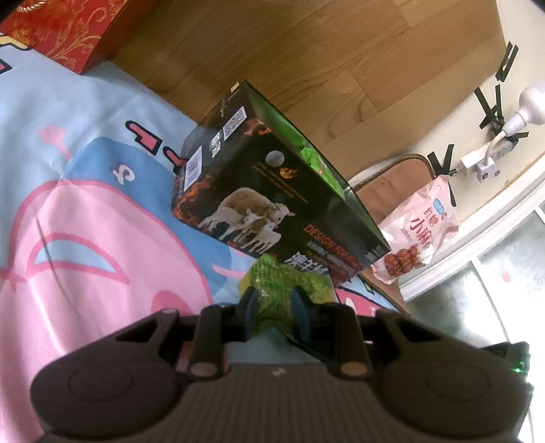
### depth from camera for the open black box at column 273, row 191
15.7 cm

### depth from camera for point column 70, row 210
9.3 cm

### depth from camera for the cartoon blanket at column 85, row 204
10.2 cm

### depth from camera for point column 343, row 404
4.6 cm

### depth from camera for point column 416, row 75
27.5 cm

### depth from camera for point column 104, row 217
10.9 cm

